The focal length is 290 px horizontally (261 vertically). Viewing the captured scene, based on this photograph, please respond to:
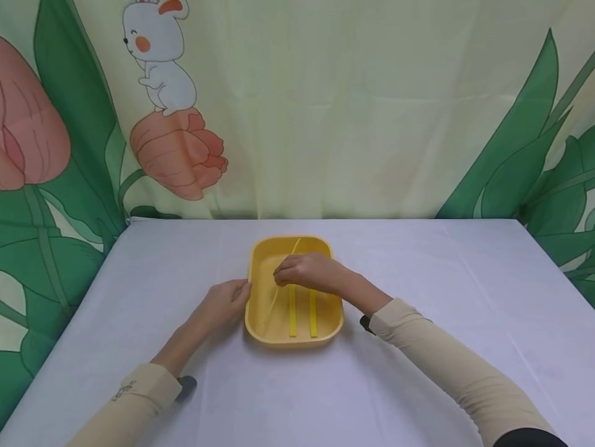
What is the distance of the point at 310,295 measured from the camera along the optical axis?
57.2cm

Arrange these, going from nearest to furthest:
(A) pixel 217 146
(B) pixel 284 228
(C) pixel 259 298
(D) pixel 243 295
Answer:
1. (D) pixel 243 295
2. (C) pixel 259 298
3. (A) pixel 217 146
4. (B) pixel 284 228

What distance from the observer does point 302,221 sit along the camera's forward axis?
0.77 meters

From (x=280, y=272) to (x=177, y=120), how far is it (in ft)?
1.31

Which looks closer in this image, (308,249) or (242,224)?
(308,249)

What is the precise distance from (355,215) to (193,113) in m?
0.47

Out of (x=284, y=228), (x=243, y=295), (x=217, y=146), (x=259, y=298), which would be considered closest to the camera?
(x=243, y=295)

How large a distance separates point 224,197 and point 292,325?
401 millimetres

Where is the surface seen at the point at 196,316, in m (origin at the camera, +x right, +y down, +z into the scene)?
(-0.155, 0.158, 0.445)

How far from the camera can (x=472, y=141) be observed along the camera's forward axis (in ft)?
2.00

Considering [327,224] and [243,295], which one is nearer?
[243,295]

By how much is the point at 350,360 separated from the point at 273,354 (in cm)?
13.2

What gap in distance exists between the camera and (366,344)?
50.0 centimetres

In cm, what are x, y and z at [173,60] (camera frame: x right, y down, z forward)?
(-22.0, -31.9, 51.8)

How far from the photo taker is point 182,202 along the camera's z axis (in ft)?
2.45

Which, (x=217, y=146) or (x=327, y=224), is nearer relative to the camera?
(x=217, y=146)

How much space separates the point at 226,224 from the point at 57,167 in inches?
13.81

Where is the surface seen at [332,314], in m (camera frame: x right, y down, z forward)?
(0.066, 0.191, 0.545)

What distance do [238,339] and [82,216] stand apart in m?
0.42

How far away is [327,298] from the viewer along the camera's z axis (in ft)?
1.85

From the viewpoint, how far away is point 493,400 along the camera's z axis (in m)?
0.30

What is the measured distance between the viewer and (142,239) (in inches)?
26.98

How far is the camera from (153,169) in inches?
25.03
